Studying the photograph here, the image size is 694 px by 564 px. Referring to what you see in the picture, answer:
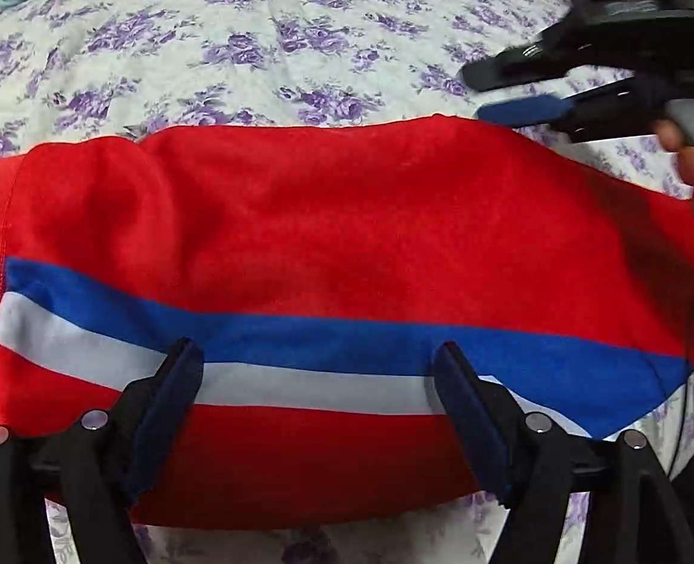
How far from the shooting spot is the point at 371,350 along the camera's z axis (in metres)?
0.122

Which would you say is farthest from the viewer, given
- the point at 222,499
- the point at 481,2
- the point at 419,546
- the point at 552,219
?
the point at 481,2

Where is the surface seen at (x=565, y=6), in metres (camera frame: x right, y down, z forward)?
(0.503, -0.585, 0.538)

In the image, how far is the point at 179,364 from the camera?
9.2 centimetres

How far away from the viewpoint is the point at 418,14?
319mm

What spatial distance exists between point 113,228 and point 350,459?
107mm

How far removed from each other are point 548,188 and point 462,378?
0.135 m

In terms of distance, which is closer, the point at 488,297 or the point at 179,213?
the point at 179,213

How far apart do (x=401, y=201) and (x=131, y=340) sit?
4.45 inches

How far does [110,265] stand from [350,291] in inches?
3.23

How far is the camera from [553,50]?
0.133m

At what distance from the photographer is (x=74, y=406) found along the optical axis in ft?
0.259

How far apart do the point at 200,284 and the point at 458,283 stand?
0.320 ft

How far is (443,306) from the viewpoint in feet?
0.458

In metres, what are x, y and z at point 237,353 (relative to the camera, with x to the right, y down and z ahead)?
(-0.034, 0.023, 0.111)

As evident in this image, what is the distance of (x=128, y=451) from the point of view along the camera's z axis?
6.2 cm

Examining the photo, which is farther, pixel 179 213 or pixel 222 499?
pixel 179 213

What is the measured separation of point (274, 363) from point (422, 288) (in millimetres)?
63

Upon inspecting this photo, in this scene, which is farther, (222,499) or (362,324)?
(362,324)

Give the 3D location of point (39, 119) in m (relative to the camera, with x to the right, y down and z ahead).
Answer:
(-0.184, -0.095, 0.149)

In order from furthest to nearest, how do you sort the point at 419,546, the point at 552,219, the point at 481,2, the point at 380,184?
the point at 481,2
the point at 552,219
the point at 380,184
the point at 419,546

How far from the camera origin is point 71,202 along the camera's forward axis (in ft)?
0.317

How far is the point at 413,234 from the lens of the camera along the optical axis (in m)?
0.147
